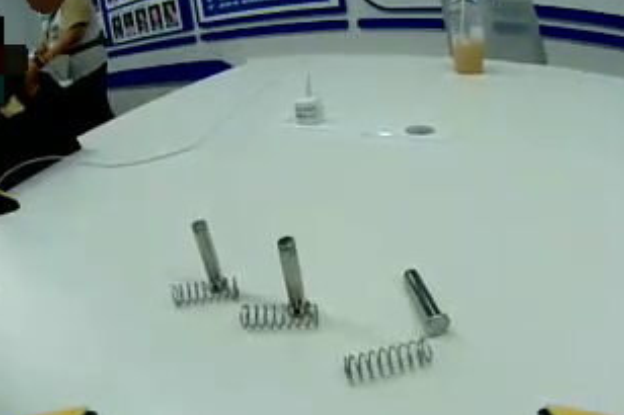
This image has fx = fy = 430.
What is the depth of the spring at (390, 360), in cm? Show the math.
Actual size ≈ 5.4 cm
Endpoints: (344, 372), (433, 350)
Apparent size = √((433 - 344)² + (372 - 350)²) = 92 px
Depth = focal length · actual size / apparent size = 430 · 5.4 / 92 = 25.2 cm
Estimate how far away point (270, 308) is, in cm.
29.6
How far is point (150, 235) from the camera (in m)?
0.40
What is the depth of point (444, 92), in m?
0.74
